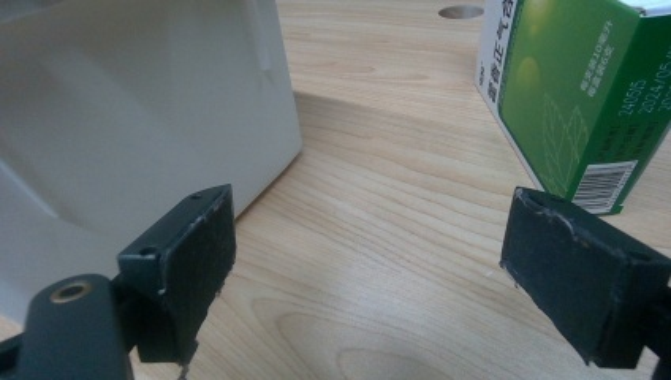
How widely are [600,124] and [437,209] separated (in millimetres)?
77

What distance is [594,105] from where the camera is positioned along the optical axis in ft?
0.418

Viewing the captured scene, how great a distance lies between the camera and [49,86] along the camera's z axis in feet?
0.315

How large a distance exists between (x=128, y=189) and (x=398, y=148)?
0.497 ft

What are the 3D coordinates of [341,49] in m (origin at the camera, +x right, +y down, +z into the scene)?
(0.006, -0.143, 0.351)

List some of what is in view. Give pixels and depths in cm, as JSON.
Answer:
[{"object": "white box", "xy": [135, 119], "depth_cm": 12.1}]

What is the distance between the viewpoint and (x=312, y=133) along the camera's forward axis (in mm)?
244

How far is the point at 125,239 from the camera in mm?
131

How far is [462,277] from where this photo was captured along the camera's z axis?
0.148 metres

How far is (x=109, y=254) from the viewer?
127mm

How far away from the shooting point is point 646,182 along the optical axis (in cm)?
17.4

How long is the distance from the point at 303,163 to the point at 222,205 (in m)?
0.136

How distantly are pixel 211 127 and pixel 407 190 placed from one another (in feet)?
0.348

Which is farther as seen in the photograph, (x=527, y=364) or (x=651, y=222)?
(x=651, y=222)

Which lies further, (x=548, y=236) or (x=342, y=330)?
(x=342, y=330)

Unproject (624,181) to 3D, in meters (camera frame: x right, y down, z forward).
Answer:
(0.124, -0.004, 0.146)

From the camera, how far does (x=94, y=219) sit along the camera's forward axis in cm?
11.8

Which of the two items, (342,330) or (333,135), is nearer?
(342,330)
